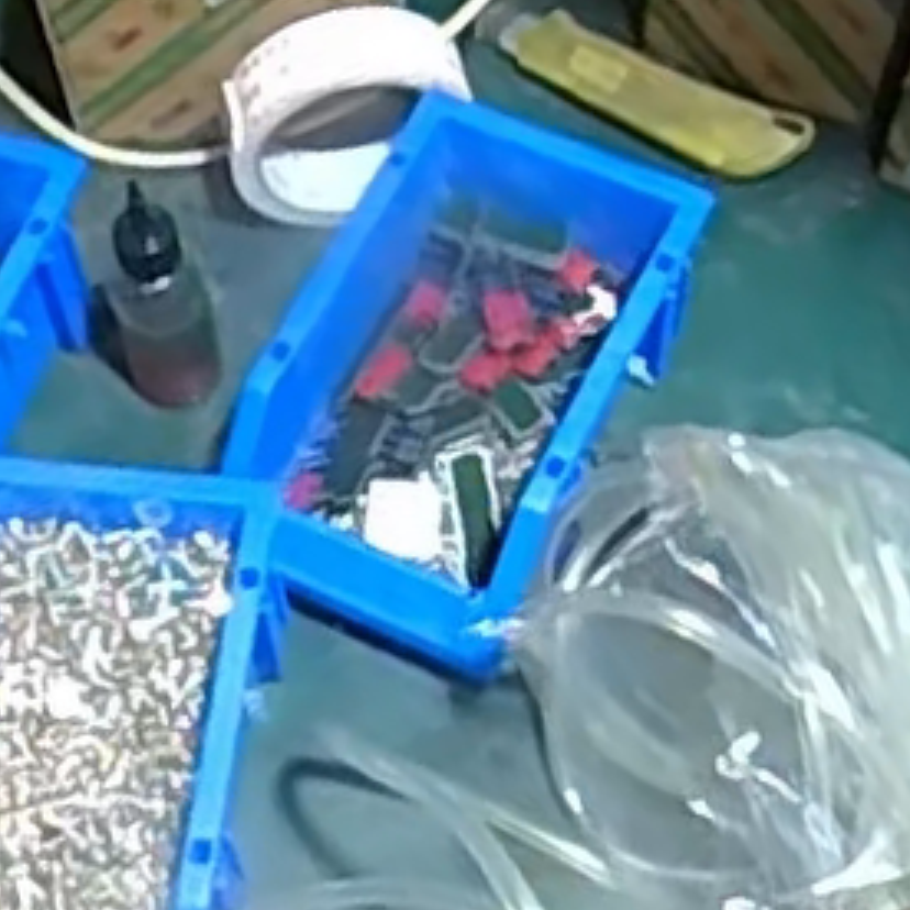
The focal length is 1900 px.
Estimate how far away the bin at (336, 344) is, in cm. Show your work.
Opposite edges: (576, 139), (320, 611)
Physical span across the view ≈ 19.1 cm
Apparent span = sqrt((576 - 320)^2 + (611 - 139)^2) = 537 px
Distance = focal length * physical span / apparent span = 1900 * 19.1 / 537 = 67.6 cm
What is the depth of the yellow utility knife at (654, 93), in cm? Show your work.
Opposite edges: (496, 30), (794, 160)
Physical span across the view ≈ 13.2 cm
Apparent span = sqrt((794 - 496)^2 + (160 - 30)^2) = 325 px
Distance = focal length * physical span / apparent span = 1900 * 13.2 / 325 = 77.2 cm
